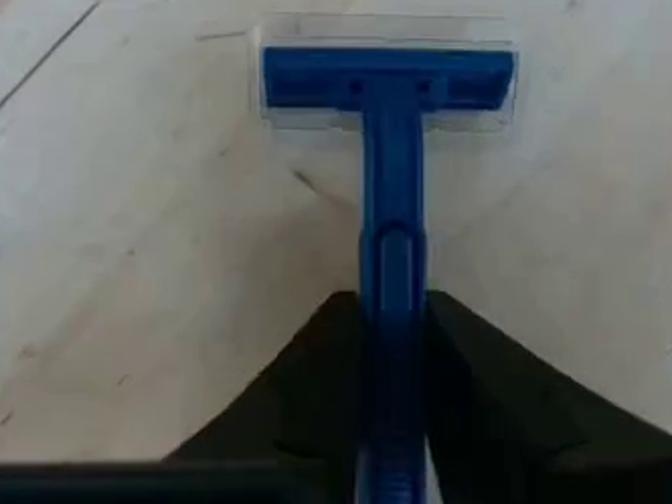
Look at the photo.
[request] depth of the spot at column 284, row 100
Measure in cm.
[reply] 9.9 cm.
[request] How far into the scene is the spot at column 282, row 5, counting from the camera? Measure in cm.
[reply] Maybe 10.5 cm.
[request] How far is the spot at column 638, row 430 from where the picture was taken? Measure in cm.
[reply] 6.4 cm from the camera.
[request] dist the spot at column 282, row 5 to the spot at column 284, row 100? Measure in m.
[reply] Roughly 0.018 m.
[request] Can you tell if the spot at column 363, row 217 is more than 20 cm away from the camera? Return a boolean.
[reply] False
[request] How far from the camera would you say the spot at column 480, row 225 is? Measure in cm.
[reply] It's roughly 10.5 cm from the lens.
